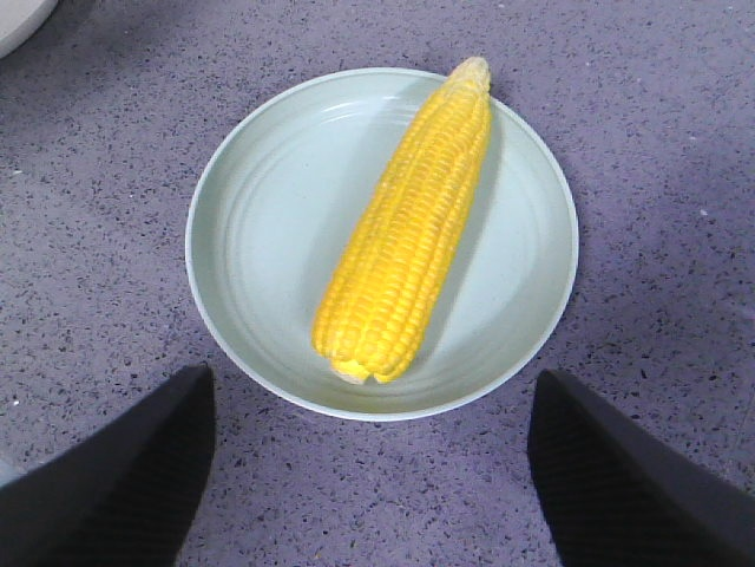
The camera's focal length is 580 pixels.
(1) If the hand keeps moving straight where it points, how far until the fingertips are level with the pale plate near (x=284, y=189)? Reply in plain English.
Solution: Approximately 21.6 centimeters.
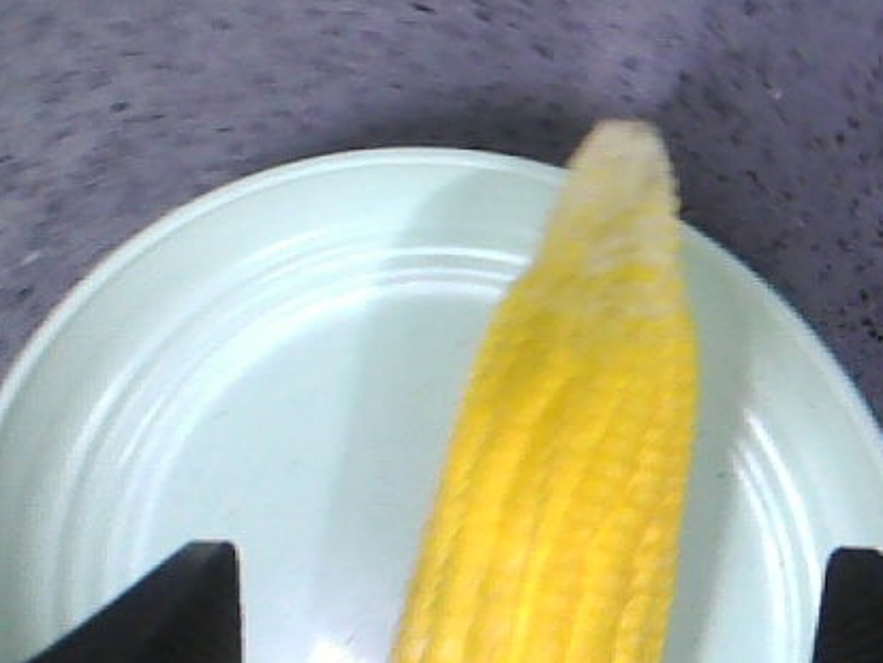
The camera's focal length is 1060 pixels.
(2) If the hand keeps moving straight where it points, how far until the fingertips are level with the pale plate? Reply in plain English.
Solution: Approximately 11.3 centimeters.
